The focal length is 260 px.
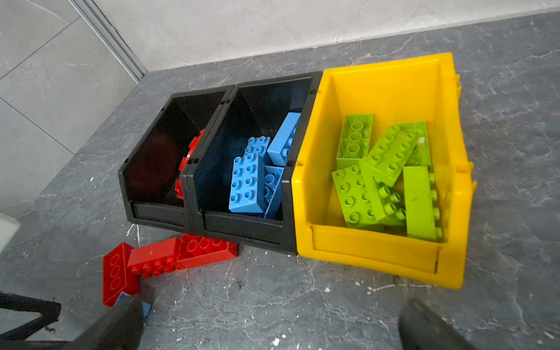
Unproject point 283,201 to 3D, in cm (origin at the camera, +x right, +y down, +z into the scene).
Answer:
(0.2, 2.1, 22.8)

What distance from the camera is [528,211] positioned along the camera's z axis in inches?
8.70

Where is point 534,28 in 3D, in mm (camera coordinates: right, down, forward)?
(308, -167, 318)

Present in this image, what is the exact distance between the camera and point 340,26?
0.464 m

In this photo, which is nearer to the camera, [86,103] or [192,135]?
[192,135]

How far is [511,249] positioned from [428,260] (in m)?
0.077

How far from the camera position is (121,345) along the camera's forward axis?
0.269ft

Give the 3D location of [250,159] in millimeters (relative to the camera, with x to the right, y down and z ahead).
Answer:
(-35, -17, 294)

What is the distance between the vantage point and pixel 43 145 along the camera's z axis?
2.015ft

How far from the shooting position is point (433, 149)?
10.04 inches

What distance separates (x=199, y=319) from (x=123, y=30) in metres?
0.734

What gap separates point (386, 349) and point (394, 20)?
43.7cm

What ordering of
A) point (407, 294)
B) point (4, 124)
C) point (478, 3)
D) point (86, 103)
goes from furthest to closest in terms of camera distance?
point (86, 103), point (4, 124), point (478, 3), point (407, 294)

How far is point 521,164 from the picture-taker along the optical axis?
241 mm

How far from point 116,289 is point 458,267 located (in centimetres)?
33.1

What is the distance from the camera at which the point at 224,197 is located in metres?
0.314

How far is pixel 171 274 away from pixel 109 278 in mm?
76

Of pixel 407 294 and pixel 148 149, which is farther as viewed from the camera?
pixel 148 149

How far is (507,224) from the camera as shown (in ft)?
0.726

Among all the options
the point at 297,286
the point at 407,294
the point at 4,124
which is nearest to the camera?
the point at 407,294

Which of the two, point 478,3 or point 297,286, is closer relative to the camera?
point 297,286

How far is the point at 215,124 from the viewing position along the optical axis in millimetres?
305

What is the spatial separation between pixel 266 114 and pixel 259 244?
0.568 feet
